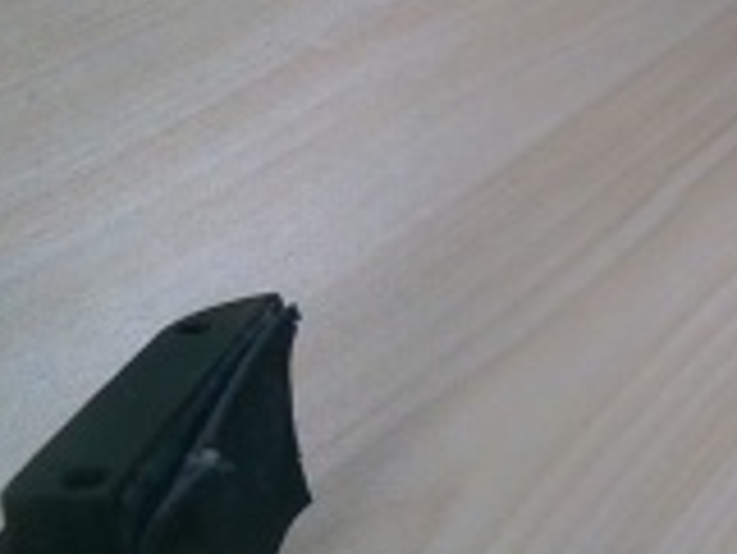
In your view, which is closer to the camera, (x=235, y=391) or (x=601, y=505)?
(x=235, y=391)

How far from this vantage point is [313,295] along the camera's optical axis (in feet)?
0.55

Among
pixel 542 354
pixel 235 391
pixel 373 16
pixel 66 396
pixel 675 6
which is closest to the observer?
pixel 235 391

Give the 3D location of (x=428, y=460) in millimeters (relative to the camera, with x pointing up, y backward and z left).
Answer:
(-29, -159, -10)

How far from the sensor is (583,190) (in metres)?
0.19

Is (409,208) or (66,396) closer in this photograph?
(66,396)

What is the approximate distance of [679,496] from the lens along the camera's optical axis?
16.7cm

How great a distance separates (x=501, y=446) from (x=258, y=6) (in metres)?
0.09

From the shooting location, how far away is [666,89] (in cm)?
20.7

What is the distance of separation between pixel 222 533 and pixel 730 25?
18.5cm

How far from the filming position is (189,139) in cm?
17.3

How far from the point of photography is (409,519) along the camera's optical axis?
0.506 feet

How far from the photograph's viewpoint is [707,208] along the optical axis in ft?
0.65

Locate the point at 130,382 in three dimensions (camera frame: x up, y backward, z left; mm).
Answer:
(-9, -85, 19)

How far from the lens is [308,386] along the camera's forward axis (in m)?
0.16

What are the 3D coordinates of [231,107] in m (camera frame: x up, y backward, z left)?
(0.029, -0.178, 0.023)

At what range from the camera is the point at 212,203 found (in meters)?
0.17

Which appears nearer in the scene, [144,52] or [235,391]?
[235,391]

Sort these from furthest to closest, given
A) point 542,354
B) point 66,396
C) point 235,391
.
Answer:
point 542,354
point 66,396
point 235,391

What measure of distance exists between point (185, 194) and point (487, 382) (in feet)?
0.19

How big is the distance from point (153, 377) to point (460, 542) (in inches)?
3.28

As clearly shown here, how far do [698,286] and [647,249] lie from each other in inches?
0.49

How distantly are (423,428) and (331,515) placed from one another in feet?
0.07
